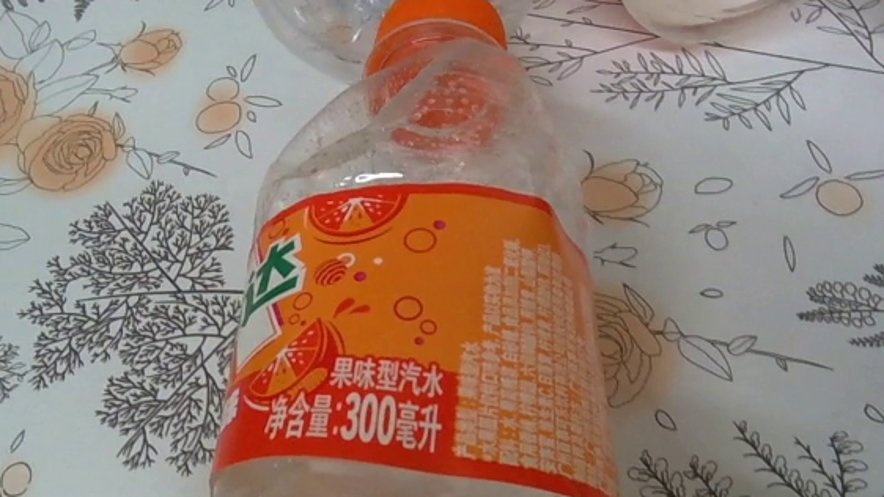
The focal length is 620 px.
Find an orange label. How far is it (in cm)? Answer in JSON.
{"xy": [419, 331], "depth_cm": 7.2}
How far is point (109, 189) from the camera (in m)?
0.16
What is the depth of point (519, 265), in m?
0.08
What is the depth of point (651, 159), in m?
0.14
